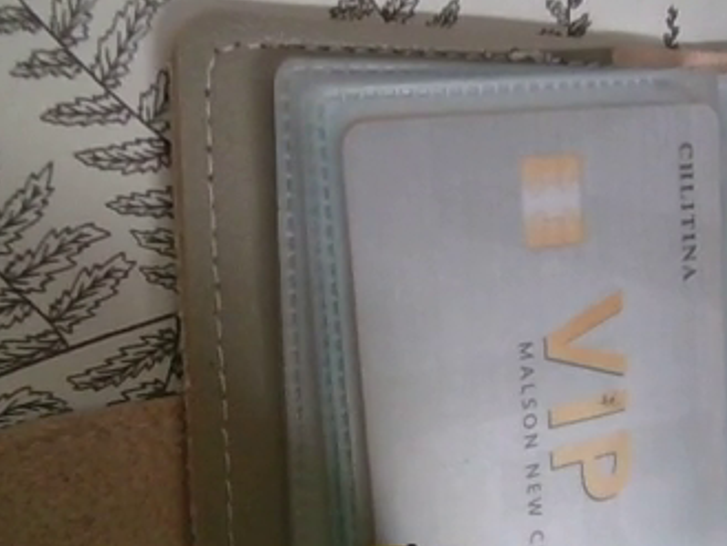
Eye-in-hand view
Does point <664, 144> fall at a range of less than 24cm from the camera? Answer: yes
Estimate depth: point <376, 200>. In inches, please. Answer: 4in
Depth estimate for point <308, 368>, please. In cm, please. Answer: 10cm
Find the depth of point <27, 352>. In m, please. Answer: 0.09m
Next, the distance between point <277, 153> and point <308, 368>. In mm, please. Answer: 24mm
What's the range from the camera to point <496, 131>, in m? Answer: 0.10m
